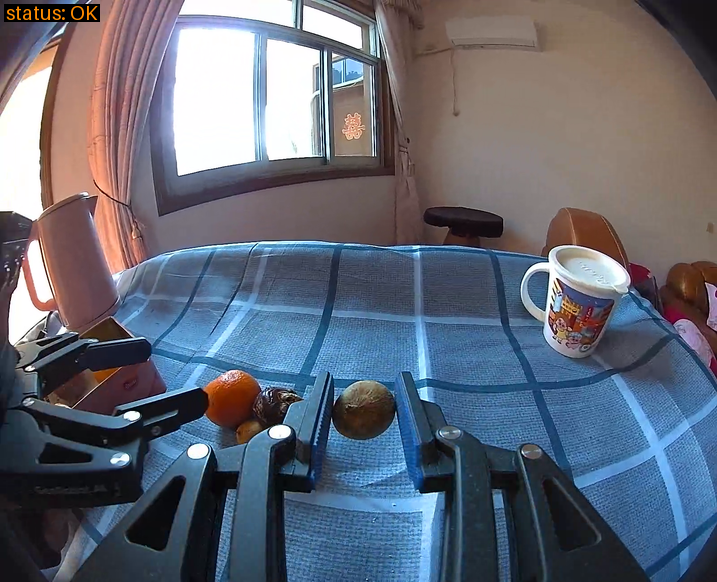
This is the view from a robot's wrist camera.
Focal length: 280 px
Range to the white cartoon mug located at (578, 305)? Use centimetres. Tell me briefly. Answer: It's 20 centimeters away.
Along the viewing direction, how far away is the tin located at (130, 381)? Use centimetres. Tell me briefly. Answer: 17 centimeters or so.
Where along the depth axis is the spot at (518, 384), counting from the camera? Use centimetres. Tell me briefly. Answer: Close to 21 centimeters.
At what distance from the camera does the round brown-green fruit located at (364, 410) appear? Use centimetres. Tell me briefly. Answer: It's roughly 11 centimeters from the lens.
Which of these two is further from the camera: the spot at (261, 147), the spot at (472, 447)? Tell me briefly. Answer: The spot at (261, 147) is the farther one.
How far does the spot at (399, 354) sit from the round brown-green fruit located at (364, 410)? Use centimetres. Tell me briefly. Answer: Just about 15 centimeters.
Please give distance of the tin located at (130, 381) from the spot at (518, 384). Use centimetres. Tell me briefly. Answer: Estimated: 34 centimeters.
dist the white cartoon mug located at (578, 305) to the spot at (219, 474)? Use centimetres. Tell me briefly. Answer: Somewhere around 29 centimeters.
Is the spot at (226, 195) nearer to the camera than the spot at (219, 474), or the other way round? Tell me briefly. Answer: That would be the spot at (219, 474).
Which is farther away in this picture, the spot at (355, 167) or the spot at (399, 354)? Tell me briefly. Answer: The spot at (355, 167).
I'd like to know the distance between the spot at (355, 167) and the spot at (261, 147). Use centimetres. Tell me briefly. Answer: Roughly 78 centimeters.
